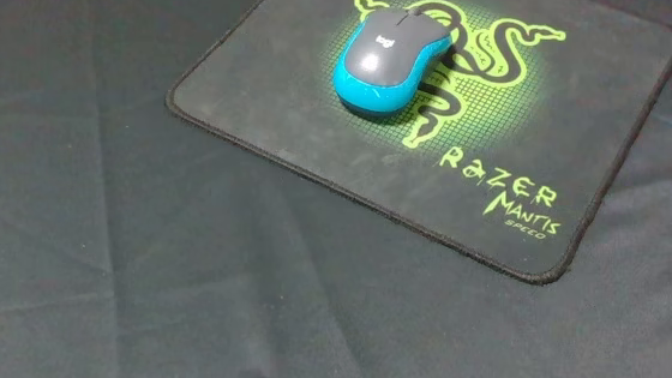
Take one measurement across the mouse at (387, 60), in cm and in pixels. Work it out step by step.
Real size ~ 5.2 cm
Edge pixels: (351, 35), (419, 83)
Size in the image = sqrt((419 - 351)**2 + (83 - 35)**2) = 83 px
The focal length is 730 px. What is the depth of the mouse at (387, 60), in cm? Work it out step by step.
Depth = focal length * real size / size in the image = 730 * 5.2 / 83 = 45.7 cm
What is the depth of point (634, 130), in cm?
46.3
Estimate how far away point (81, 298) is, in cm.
39.2
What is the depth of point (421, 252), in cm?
41.2
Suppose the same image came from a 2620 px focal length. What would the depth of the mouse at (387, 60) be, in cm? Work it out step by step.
Depth = focal length * real size / size in the image = 2620 * 5.2 / 83 = 164.1 cm
